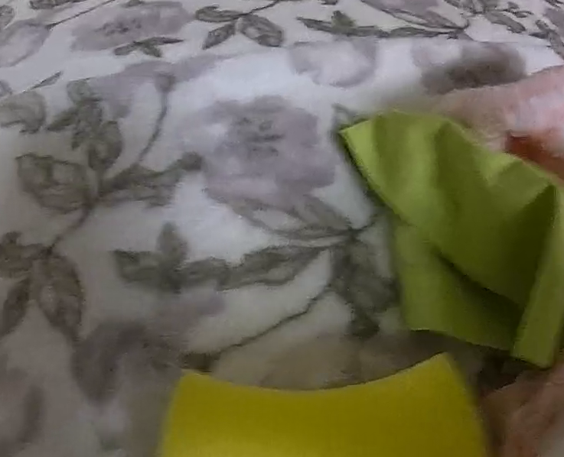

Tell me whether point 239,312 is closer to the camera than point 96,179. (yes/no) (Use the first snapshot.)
yes
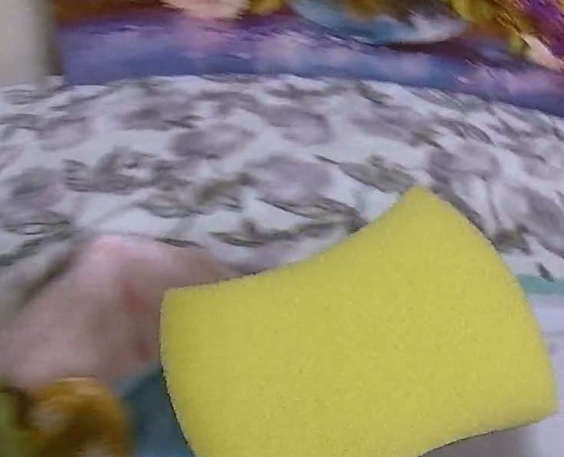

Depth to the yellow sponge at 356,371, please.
10.6 centimetres
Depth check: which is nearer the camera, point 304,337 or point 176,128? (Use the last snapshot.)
point 304,337
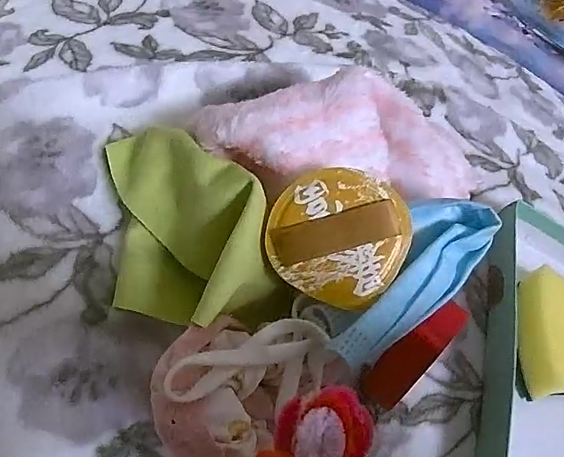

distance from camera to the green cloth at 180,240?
20.5 centimetres
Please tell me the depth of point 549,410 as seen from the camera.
22.9 centimetres
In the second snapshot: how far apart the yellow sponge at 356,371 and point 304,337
1.5 centimetres
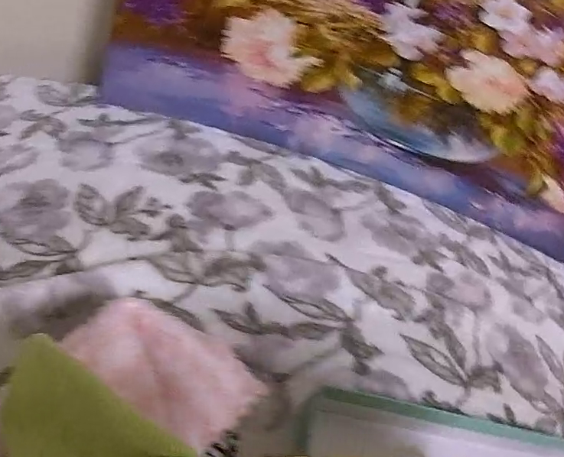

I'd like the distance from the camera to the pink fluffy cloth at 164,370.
21.0 centimetres
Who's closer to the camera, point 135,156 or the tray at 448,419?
the tray at 448,419
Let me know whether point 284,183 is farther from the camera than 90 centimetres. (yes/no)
no
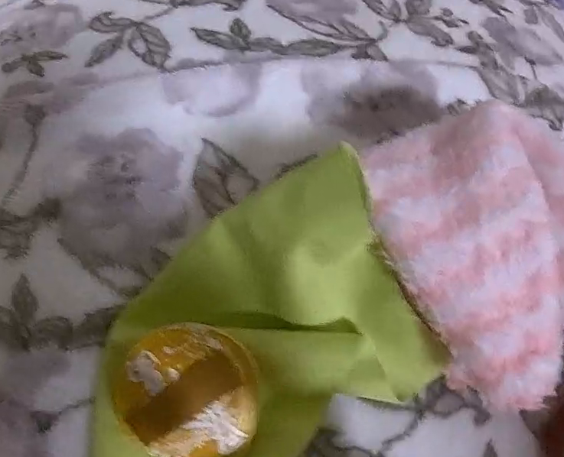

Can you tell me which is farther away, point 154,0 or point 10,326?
point 154,0
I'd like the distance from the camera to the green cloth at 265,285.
16.4 centimetres
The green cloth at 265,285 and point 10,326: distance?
10.6 centimetres
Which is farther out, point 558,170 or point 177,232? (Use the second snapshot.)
point 558,170
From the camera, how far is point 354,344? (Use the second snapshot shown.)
11.0 centimetres
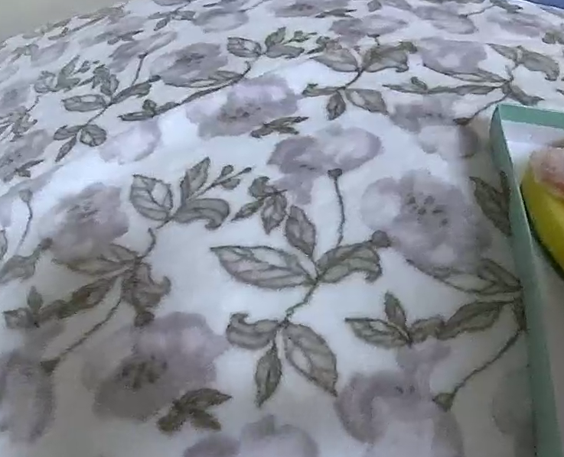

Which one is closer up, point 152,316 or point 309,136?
point 152,316
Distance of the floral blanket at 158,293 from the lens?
24.7 centimetres
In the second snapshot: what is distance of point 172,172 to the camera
35.8 centimetres
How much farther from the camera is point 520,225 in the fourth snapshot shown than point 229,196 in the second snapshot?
14.0 centimetres
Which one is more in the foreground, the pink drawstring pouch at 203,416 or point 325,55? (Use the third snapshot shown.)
the pink drawstring pouch at 203,416
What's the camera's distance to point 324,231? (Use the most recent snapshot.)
25.7 centimetres
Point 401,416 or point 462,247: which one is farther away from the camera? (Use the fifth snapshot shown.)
point 401,416
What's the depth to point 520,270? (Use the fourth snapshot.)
45.4 centimetres
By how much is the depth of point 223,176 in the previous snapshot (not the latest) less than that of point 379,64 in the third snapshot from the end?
20.5 centimetres
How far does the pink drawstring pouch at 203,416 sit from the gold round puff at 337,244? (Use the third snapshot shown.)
7.4 centimetres
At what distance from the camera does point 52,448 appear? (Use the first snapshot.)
14.3 centimetres
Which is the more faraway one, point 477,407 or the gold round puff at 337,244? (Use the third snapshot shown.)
point 477,407
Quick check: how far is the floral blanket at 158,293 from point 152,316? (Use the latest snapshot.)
1.4 centimetres
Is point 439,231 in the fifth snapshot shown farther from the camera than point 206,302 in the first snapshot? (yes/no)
no
